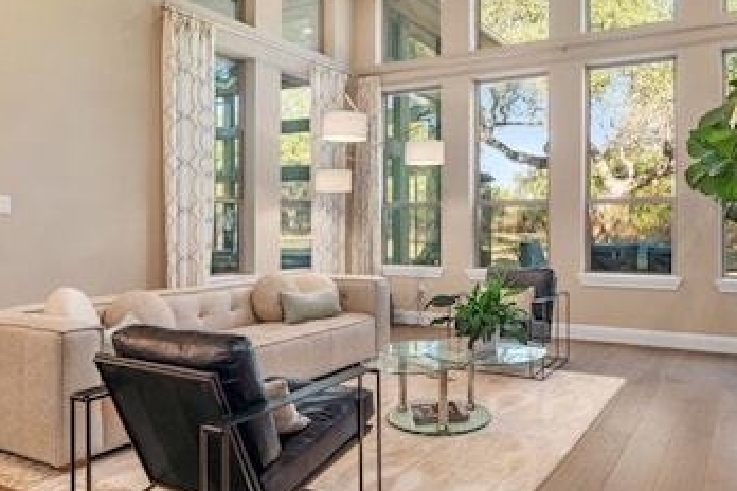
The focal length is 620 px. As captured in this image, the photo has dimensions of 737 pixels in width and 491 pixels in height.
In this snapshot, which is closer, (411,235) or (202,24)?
(202,24)

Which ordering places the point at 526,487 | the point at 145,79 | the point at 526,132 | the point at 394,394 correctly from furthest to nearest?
the point at 526,132
the point at 145,79
the point at 394,394
the point at 526,487

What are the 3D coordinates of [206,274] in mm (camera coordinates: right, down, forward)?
(-1373, 238, 5551)

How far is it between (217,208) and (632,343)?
426 cm

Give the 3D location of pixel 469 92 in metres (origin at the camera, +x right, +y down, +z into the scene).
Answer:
(1.13, -1.71, 6.69)

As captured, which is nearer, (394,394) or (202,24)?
(394,394)

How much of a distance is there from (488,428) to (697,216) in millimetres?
3291

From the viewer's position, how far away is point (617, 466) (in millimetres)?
2947

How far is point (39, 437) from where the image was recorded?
3136mm

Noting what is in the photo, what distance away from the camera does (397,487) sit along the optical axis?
278 cm

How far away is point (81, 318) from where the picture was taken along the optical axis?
3.30 m

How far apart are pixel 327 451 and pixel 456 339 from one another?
7.29 ft

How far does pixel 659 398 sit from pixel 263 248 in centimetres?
407

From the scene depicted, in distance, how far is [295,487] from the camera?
2.24m

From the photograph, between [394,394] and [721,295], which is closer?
[394,394]

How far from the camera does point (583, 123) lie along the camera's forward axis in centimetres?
597

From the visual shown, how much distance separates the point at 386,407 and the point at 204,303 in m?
1.48

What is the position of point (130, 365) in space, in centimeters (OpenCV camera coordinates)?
(-77, 39, 214)

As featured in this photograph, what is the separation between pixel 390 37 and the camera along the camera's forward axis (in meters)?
7.42

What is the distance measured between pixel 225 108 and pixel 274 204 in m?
1.08

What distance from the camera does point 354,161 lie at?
7.34 meters

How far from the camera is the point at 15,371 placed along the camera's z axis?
3.21m

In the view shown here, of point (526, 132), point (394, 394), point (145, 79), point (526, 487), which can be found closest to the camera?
point (526, 487)
